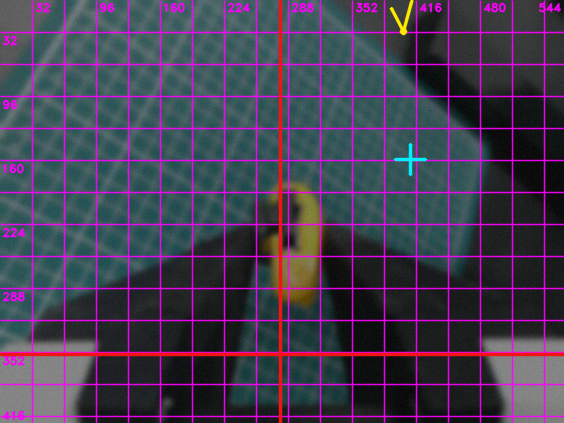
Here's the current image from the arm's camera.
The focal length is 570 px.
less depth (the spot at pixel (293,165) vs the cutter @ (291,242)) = The cutter @ (291,242)
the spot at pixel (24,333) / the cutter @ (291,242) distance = 14.8 cm
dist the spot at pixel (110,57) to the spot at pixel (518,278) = 31.5 cm
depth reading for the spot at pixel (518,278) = 41.4 cm
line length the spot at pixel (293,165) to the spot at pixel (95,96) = 11.1 cm
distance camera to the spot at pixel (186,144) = 28.5 cm
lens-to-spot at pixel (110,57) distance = 27.0 cm
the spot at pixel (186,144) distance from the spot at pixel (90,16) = 7.3 cm
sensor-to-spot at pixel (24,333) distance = 23.4 cm
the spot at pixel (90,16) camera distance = 26.7 cm
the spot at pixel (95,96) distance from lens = 26.3 cm
